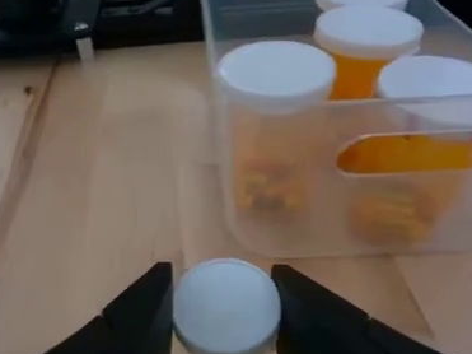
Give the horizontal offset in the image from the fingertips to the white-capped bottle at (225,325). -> left 0.002 m
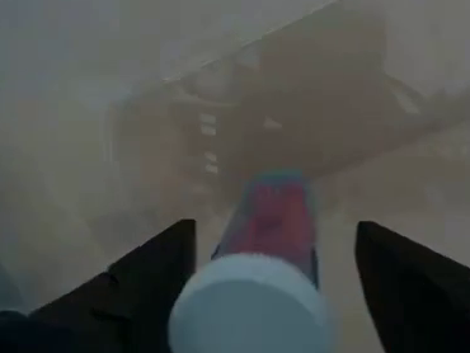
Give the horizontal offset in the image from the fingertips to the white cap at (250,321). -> left 0.009 m
